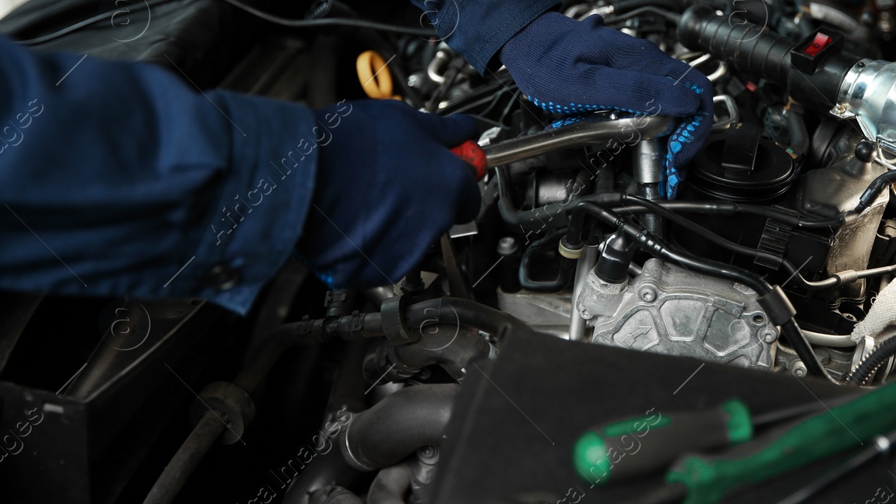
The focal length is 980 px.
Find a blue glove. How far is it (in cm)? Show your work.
Position in the image: (610, 81)
Endpoints: (513, 36), (711, 125)
Size in pixels = √((711 − 513)² + (125 − 36)²) = 217 px
Physical size ≈ 17.0 cm
Distance = focal length × physical size ÷ size in pixels = 980 × 17.0 ÷ 217 = 76.8 cm
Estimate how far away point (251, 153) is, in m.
0.586
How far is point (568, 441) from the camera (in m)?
0.496
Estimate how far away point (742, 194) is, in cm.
72.3
